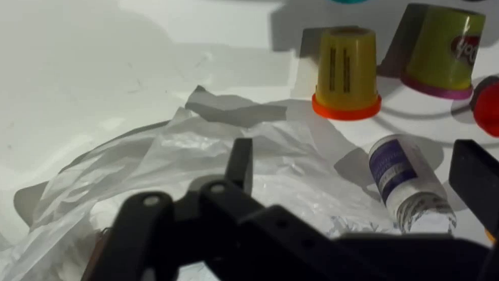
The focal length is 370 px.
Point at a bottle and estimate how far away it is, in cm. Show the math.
Location: (411, 188)
Opposite edges: (384, 202), (435, 175)
Apparent size = √((435 - 384)² + (202 - 175)²) = 58 px
Actual size ≈ 4.5 cm
Depth = focal length × actual size / apparent size = 370 × 4.5 / 58 = 28.7 cm
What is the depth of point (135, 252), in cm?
8.7
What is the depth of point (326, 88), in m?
0.260
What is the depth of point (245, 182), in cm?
12.9
